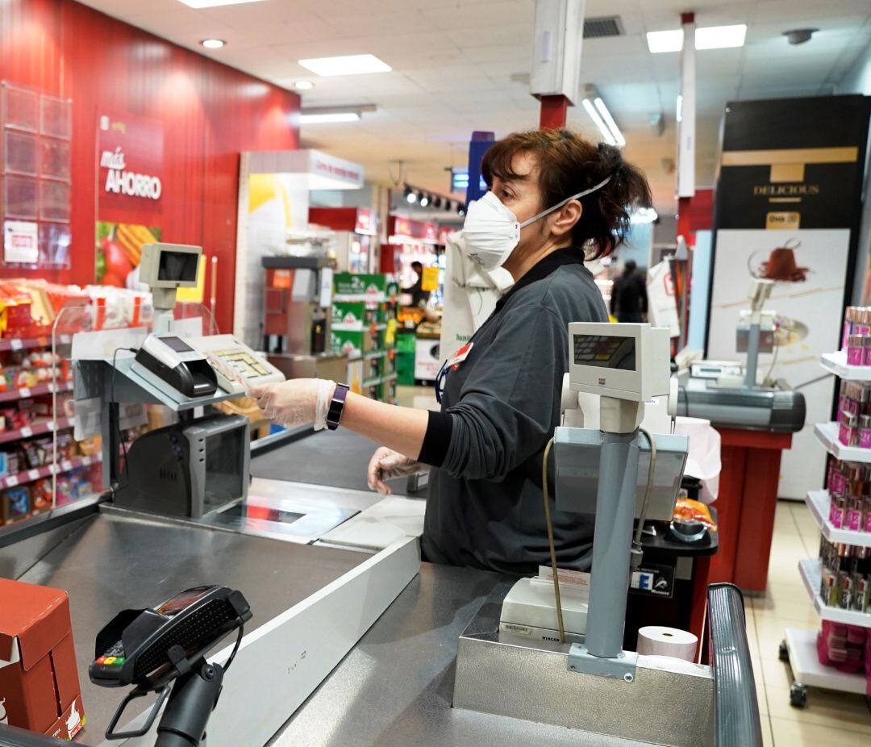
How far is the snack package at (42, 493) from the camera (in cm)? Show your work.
Opposite edges: (40, 479), (42, 512)
Physical size ~ 21.7 cm
Apparent size = sqrt((42 - 40)**2 + (512 - 479)**2) = 33 px
Focal length ~ 760 px
Distance = focal length * physical size / apparent size = 760 * 21.7 / 33 = 499.8 cm
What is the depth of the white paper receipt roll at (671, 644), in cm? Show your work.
Opposite edges: (637, 638), (697, 647)
Physical size ~ 10.9 cm
Apparent size = sqrt((697 - 637)**2 + (647 - 638)**2) = 61 px
Distance = focal length * physical size / apparent size = 760 * 10.9 / 61 = 135.8 cm
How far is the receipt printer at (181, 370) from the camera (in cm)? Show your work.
Opposite edges: (144, 340), (216, 391)
Physical size ~ 25.6 cm
Apparent size = sqrt((216 - 144)**2 + (391 - 340)**2) = 88 px
Distance = focal length * physical size / apparent size = 760 * 25.6 / 88 = 221.1 cm
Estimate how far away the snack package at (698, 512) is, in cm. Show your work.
Opposite edges: (673, 514), (717, 526)
Physical size ~ 14.8 cm
Apparent size = sqrt((717 - 673)**2 + (526 - 514)**2) = 46 px
Distance = focal length * physical size / apparent size = 760 * 14.8 / 46 = 244.5 cm
